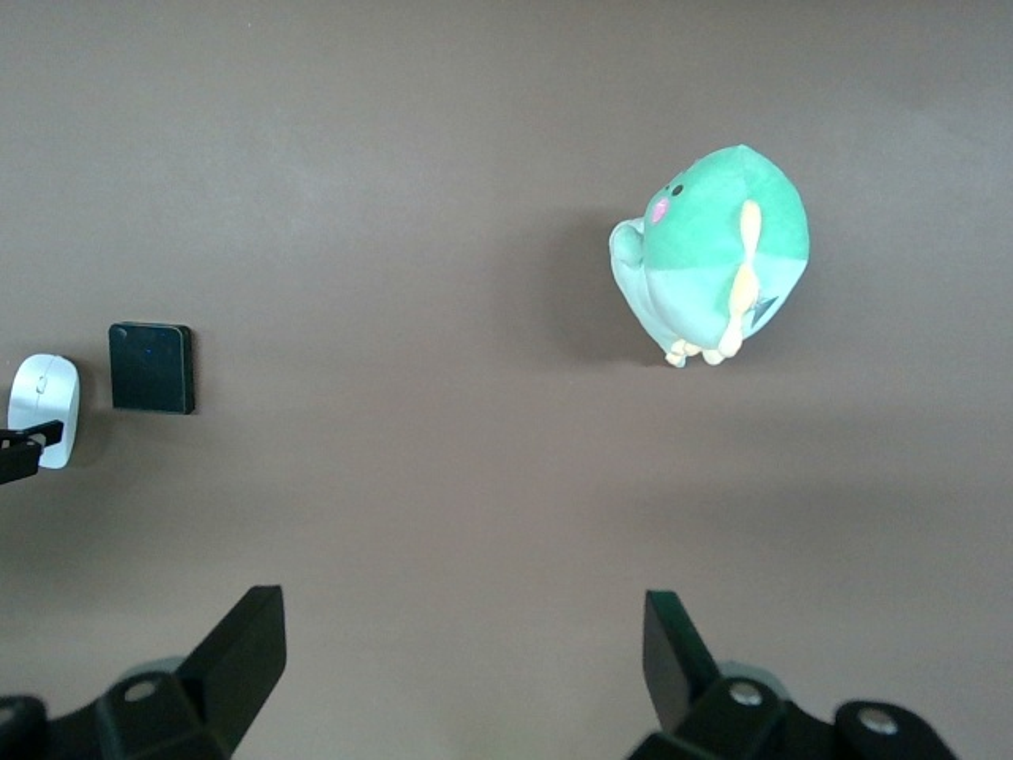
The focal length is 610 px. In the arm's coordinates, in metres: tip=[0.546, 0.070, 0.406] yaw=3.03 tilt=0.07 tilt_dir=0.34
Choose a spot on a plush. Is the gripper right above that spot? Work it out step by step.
Plush: pixel (713, 260)
Spot straight below the gripper: (522, 382)
Error right in the picture ≈ 0.122 m
Error up in the picture ≈ 0.101 m
Picture right, in the arm's axes = (cos(yaw), sin(yaw)) = (cos(3.03), sin(3.03)) = (-0.994, 0.111)
Picture up, in the arm's axes = (-sin(yaw), cos(yaw)) = (-0.111, -0.994)
Move = error right × picture right + error up × picture up = 0.122 × (-0.994, 0.111) + 0.101 × (-0.111, -0.994) = (-0.132, -0.087) m
Target = tip + move = (0.546, 0.070) + (-0.132, -0.087) = (0.414, -0.017) m
Length of the move = √((-0.132)² + (-0.087)²) = 0.158 m
Lined up (within 0.02 m)? 0.158 ≥ 0.02, so no
